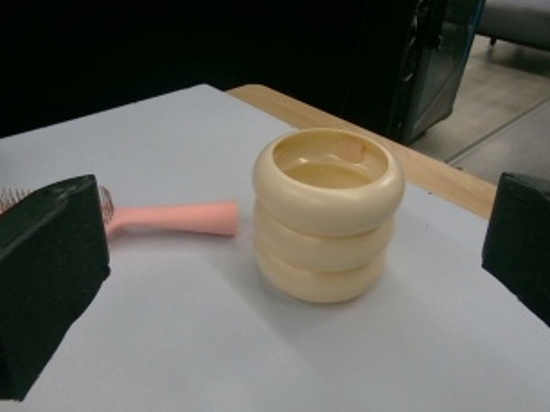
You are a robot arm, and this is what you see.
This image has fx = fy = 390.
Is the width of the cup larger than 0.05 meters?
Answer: Yes.
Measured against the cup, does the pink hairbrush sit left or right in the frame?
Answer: Left.
